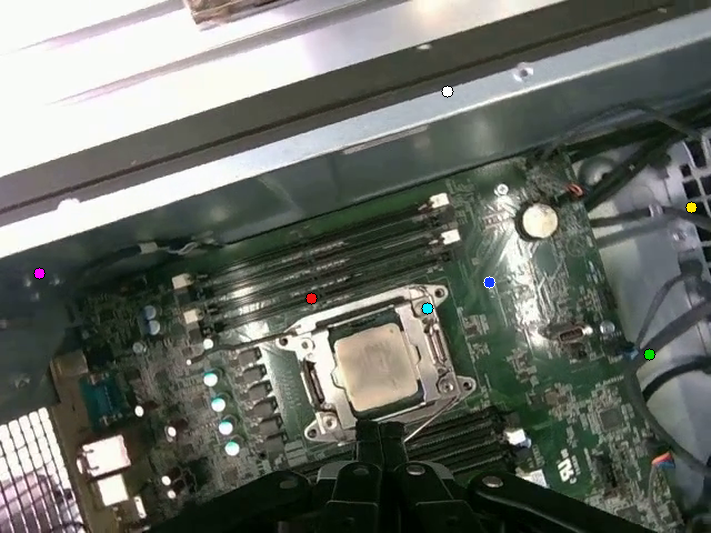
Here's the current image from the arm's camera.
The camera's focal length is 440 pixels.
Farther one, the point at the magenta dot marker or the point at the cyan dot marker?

The point at the cyan dot marker is further away.

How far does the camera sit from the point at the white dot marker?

Maybe 10.6 cm.

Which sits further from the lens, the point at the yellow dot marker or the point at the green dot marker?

It would be the point at the yellow dot marker.

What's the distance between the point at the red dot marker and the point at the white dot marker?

Just about 16.5 cm.

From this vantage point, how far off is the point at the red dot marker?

Roughly 25.3 cm from the viewpoint.

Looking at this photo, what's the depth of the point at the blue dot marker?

It's 25.4 cm away.

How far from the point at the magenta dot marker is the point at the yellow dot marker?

They're about 34.3 cm apart.

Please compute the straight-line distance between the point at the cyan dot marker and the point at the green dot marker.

11.4 cm or so.

